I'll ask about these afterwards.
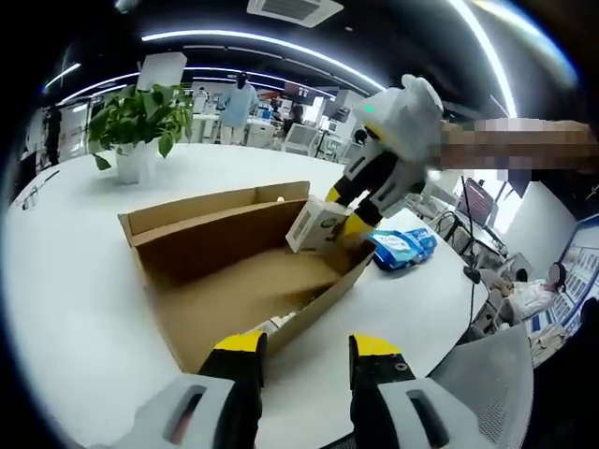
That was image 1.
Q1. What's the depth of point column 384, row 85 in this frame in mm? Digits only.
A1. 3246

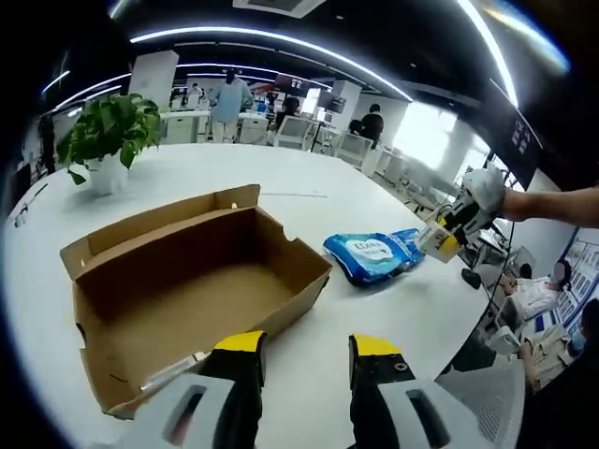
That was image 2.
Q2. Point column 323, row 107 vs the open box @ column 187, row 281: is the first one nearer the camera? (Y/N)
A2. N

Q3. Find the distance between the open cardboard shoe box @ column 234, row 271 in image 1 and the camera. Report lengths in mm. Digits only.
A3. 279

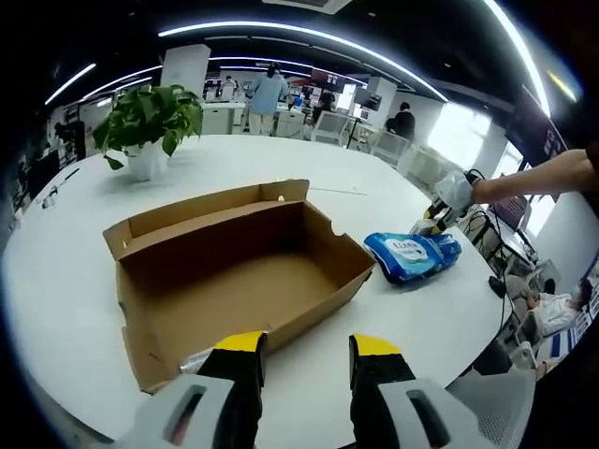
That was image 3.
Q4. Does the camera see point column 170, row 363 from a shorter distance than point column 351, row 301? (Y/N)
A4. Y

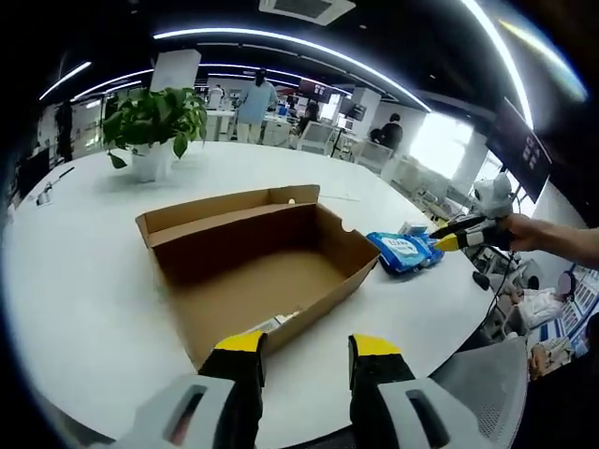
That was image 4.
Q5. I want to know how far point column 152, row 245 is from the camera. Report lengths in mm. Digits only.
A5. 175

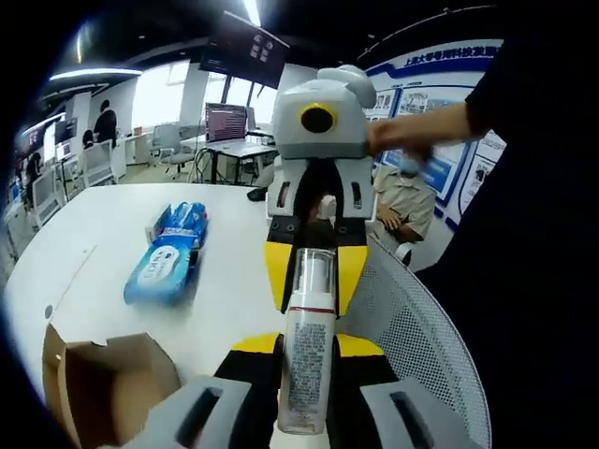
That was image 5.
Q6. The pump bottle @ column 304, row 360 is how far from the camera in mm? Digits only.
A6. 90

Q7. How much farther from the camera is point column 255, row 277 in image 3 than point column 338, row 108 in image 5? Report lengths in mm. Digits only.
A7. 178

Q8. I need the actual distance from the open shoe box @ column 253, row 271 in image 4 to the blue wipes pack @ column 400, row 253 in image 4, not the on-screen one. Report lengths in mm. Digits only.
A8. 305

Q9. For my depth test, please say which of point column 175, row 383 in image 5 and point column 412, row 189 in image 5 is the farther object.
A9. point column 412, row 189 in image 5

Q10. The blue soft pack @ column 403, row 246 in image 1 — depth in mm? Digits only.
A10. 428

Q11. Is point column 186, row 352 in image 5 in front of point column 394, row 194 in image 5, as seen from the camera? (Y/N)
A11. Y

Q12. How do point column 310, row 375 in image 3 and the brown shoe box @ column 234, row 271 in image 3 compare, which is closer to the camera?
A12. point column 310, row 375 in image 3

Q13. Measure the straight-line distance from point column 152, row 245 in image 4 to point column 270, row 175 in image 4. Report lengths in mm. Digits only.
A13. 531

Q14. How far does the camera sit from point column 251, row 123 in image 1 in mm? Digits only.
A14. 2455

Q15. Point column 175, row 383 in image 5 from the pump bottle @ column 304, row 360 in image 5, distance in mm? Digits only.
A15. 205

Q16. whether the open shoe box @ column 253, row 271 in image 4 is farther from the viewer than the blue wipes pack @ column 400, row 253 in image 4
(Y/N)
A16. N

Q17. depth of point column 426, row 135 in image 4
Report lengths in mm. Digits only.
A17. 3767

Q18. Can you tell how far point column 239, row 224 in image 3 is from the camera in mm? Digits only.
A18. 256

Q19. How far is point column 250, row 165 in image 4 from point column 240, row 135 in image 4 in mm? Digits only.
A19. 2206

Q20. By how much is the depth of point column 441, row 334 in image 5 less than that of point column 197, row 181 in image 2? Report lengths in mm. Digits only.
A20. 322

